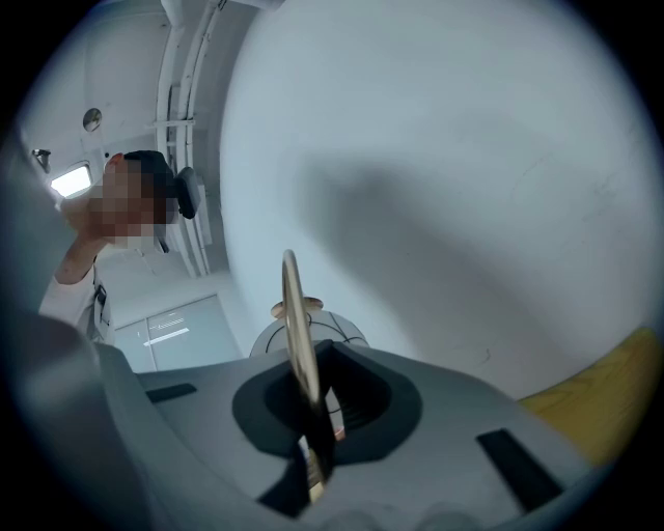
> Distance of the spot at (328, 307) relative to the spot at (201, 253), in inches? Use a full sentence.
The estimated distance from the spot at (328, 307) to the spot at (201, 253) is 73.0 in.
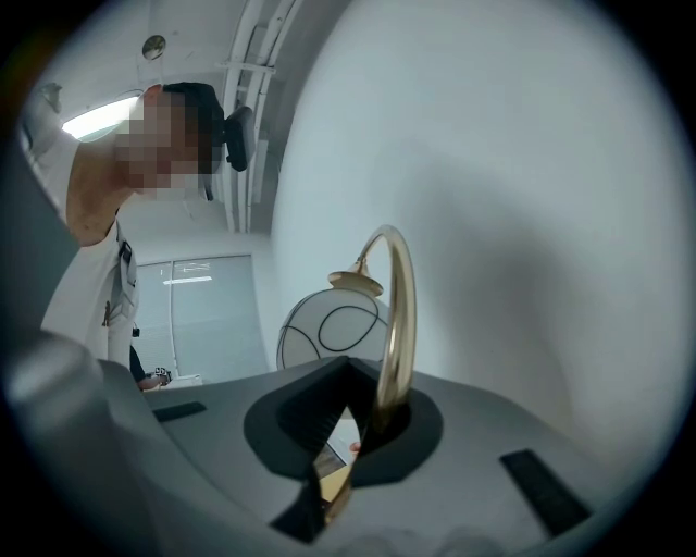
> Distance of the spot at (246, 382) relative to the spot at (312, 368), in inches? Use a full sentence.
The estimated distance from the spot at (246, 382) to the spot at (312, 368) is 1.4 in.
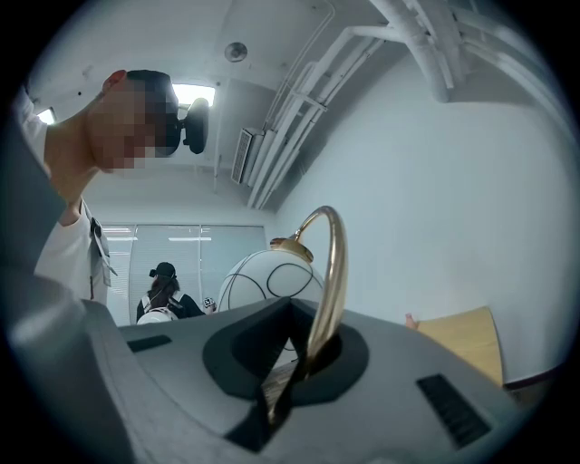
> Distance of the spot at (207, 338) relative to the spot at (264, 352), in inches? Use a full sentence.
The estimated distance from the spot at (207, 338) to the spot at (264, 352) is 1.4 in.
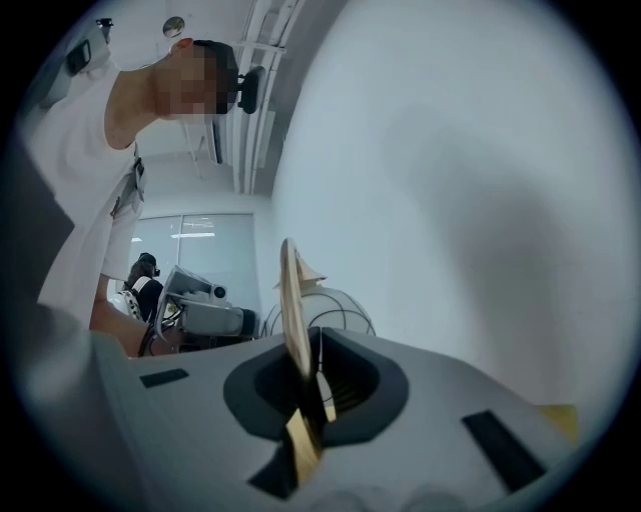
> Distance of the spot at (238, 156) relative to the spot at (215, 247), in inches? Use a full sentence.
The estimated distance from the spot at (238, 156) to the spot at (215, 247) is 42.6 in.
